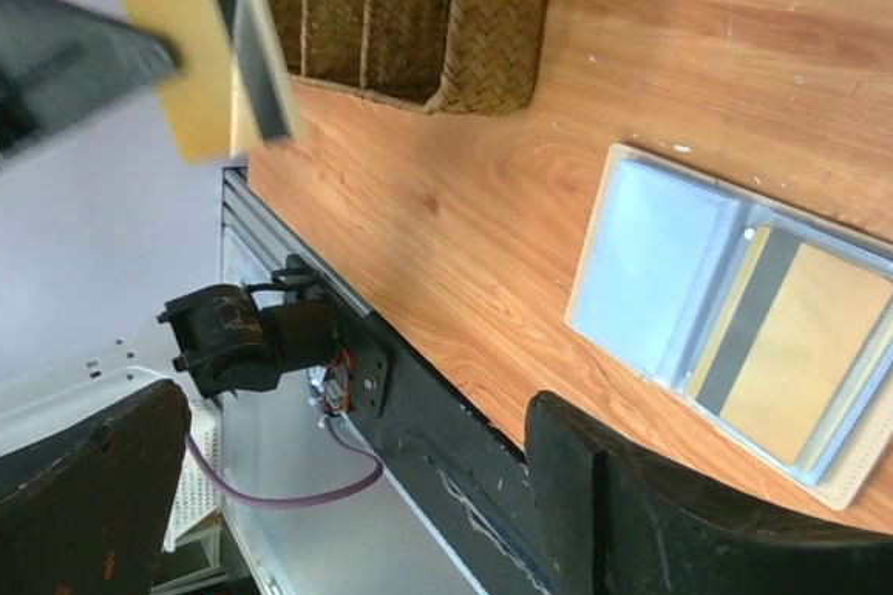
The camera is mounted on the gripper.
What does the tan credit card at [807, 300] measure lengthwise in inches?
3 in
